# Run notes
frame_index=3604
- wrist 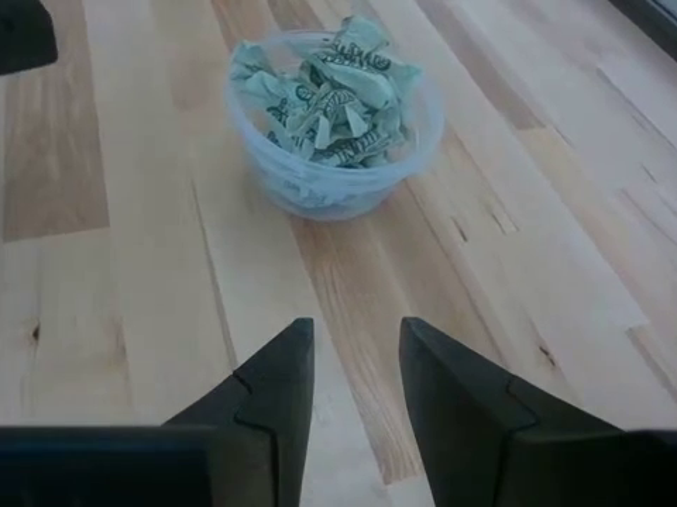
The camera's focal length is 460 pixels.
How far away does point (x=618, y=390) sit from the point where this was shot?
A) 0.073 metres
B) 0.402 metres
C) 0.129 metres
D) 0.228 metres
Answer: D) 0.228 metres
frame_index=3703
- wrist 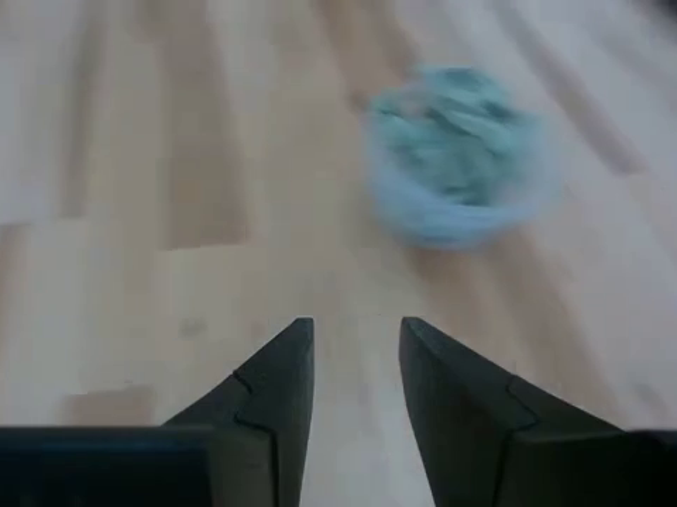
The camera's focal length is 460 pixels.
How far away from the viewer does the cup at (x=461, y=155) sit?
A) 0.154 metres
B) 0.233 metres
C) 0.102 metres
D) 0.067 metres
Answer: B) 0.233 metres
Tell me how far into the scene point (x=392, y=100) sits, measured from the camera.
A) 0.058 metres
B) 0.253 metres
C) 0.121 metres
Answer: B) 0.253 metres
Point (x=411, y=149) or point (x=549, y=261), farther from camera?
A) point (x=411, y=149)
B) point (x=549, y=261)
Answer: B) point (x=549, y=261)
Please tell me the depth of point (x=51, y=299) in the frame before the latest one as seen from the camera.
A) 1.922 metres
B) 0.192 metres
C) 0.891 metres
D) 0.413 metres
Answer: B) 0.192 metres
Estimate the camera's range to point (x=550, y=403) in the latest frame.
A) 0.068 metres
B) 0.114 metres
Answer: A) 0.068 metres
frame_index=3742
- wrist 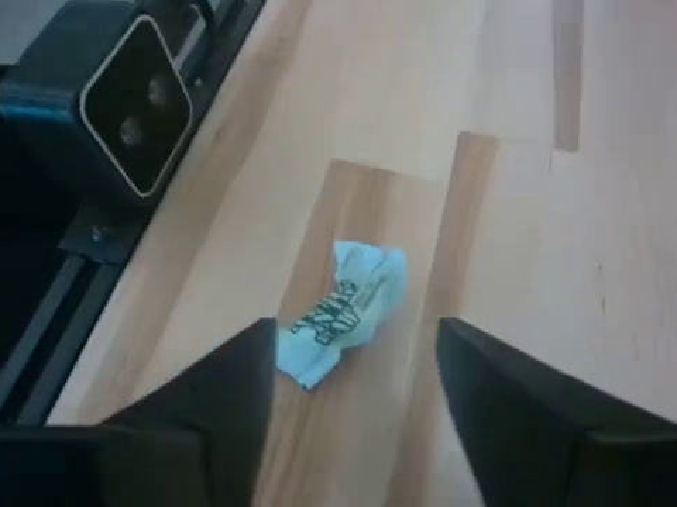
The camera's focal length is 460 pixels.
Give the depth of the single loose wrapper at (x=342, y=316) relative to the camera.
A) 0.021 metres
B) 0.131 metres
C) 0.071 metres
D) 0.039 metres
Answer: B) 0.131 metres
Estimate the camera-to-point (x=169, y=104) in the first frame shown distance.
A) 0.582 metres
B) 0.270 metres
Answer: B) 0.270 metres
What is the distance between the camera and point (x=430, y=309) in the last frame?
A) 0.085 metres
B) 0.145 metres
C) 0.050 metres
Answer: B) 0.145 metres
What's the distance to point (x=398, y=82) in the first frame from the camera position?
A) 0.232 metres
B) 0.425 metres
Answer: A) 0.232 metres
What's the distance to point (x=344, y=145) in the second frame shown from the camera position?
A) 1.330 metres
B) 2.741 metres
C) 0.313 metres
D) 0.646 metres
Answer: C) 0.313 metres
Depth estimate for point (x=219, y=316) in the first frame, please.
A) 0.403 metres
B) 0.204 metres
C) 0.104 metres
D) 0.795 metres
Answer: B) 0.204 metres
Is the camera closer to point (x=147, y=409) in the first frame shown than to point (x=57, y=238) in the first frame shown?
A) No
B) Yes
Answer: B) Yes
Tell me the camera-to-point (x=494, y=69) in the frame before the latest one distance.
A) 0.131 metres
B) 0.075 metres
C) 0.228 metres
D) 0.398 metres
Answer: D) 0.398 metres
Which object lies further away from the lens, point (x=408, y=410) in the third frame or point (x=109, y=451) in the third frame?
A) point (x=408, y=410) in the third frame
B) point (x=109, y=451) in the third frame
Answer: A) point (x=408, y=410) in the third frame
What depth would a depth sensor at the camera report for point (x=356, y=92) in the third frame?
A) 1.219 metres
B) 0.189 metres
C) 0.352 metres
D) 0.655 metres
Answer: B) 0.189 metres
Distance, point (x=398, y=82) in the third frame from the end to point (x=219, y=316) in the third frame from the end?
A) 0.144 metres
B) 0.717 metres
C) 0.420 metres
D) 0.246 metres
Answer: A) 0.144 metres
